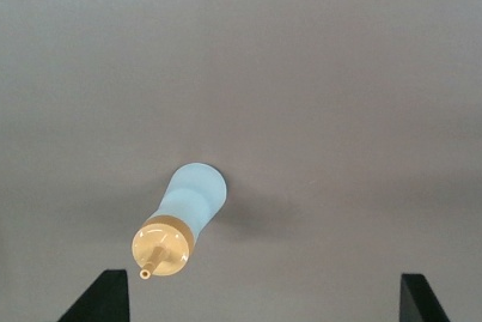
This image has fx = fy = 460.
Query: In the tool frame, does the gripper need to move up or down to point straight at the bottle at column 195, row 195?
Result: Shift down.
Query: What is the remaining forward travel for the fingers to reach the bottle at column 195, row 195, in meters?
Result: I'd say 0.327 m.
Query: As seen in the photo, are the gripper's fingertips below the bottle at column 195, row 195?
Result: Yes.
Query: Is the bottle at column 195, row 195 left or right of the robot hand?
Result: That's left.
